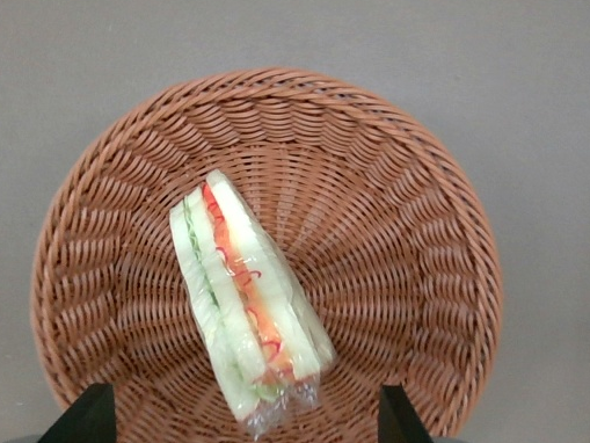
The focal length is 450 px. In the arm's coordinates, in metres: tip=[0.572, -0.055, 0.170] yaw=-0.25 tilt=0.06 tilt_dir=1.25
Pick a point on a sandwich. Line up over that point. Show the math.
Sandwich: pixel (247, 295)
Going straight down, the gripper lands at: (257, 347)
Offset right in the image ≈ -0.005 m
Offset up in the image ≈ 0.021 m
Image right, in the arm's axes = (cos(yaw), sin(yaw)) = (cos(-0.25), sin(-0.25)) = (0.969, -0.247)
Image up, in the arm's axes = (-sin(yaw), cos(yaw)) = (0.247, 0.969)
Move = offset right * image right + offset up * image up = -0.005 * (0.969, -0.247) + 0.021 * (0.247, 0.969) = (0.000, 0.022) m
New position = tip + move = (0.572, -0.055) + (0.000, 0.022) = (0.572, -0.033) m
Length of the move = sqrt(0.000^2 + 0.022^2) = 0.022 m
Lined up already (within 0.02 m)? 0.022 >= 0.02, so no
